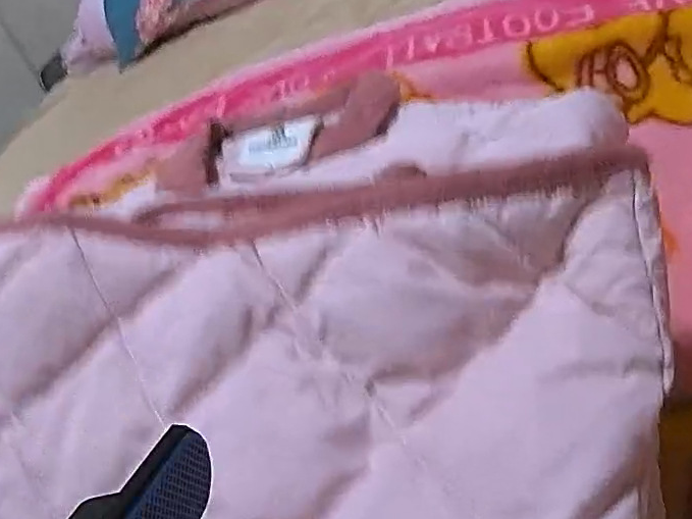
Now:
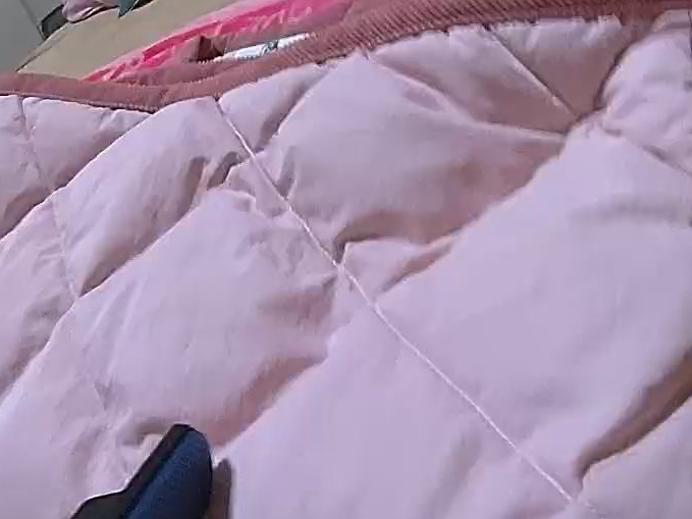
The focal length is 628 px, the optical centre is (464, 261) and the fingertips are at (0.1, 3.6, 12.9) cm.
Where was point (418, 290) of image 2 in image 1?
[431, 424]
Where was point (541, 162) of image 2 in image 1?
[517, 313]
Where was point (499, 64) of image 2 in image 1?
[481, 241]
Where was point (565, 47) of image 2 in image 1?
[532, 222]
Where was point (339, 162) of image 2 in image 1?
[365, 322]
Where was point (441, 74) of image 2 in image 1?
[436, 247]
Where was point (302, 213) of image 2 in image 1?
[339, 359]
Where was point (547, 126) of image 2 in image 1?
[521, 279]
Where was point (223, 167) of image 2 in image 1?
[270, 315]
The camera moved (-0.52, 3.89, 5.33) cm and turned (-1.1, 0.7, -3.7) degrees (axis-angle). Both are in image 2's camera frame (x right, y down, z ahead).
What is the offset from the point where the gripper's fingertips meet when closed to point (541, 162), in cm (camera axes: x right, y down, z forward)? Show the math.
In image 1: (517, 313)
Lens distortion: small
With the camera's turn undone = (517, 313) rotated by (1.1, -0.7, 3.7) degrees = (506, 304)
Parallax in y = 304 − 162 = 142 px
Pixels from centre = 304 − 261 = 43 px
Depth = (focal length × move down − pixels from centre × move ahead) ÷ parallax = (628 × 3.89 − 43 × 5.33) ÷ 142 = (2442.92 − 229.19) ÷ 142 = 2213.73 ÷ 142 = 15.6 cm
Right of the camera = (x − centre x) × depth ÷ focal length = (541 − 464) × 15.6 ÷ 628 = 1.9 cm
Down from the camera = (y − centre y) × depth ÷ focal length = (162 − 261) × 15.6 ÷ 628 = -2.5 cm
From the fingertips = (right, down, depth) − fingertips = (1.9, -2.5, 15.6) − (0.1, 3.6, 12.9) = (1.8, -6.1, 2.7) cm
Would closing now pinch that exact spot? no
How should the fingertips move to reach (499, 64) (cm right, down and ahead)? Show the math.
In image 1: (481, 241)
Lens distortion: small
With the camera's turn undone = (481, 241) rotated by (1.1, -0.7, 3.7) degrees = (475, 230)
Parallax in y = 230 − 64 = 166 px
Pixels from centre = 230 − 261 = -31 px
Depth = (focal length × move down − pixels from centre × move ahead) ÷ parallax = (628 × 3.89 − (-31) × 5.33) ÷ 166 = (2442.92 − (-165.23)) ÷ 166 = 2608.15 ÷ 166 = 15.7 cm
Right of the camera ≈ 0.9 cm
Down from the camera ≈ -5.1 cm
From the fingertips = (right, down, depth) − fingertips = (0.9, -5.1, 15.7) − (0.1, 3.6, 12.9) = (0.8, -8.7, 2.8) cm
Would closing now pinch that exact spot? no
